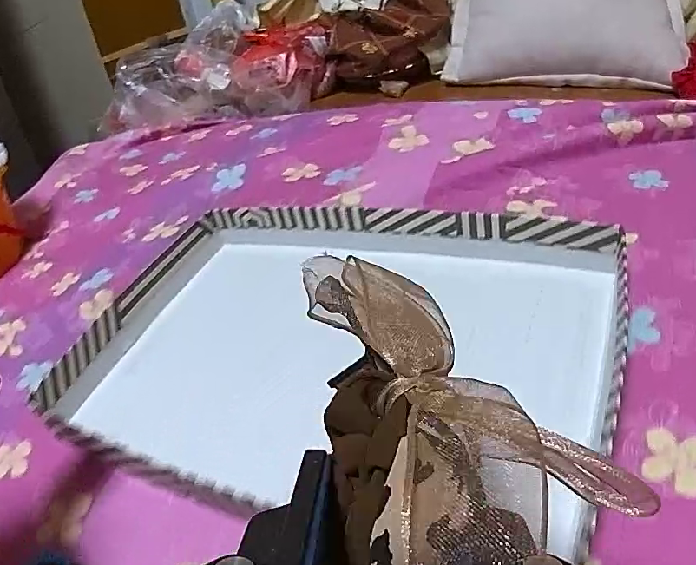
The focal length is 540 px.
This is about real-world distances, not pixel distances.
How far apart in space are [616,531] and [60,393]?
13.31 inches

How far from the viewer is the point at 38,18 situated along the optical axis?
1.363 meters

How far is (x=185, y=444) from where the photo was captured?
0.944 feet

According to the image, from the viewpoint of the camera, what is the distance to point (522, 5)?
2.527 feet

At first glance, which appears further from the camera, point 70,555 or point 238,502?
point 70,555

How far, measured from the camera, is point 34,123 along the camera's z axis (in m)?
1.552

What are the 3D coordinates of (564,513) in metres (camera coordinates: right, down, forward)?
(0.093, 0.099, 0.202)

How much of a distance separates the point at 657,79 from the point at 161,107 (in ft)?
2.648

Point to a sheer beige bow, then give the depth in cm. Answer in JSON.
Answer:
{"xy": [441, 446], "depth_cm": 10.6}

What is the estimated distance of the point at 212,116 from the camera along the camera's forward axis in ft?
2.865

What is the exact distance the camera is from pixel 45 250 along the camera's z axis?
595mm

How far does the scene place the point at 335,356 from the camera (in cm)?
31.9

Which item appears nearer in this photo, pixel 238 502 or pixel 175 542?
pixel 238 502

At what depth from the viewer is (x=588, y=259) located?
12.63 inches

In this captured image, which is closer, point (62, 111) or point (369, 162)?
point (369, 162)

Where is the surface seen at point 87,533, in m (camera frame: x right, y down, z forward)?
(-0.148, 0.136, 0.250)

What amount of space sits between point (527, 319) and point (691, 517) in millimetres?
153

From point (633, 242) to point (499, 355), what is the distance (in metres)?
0.152
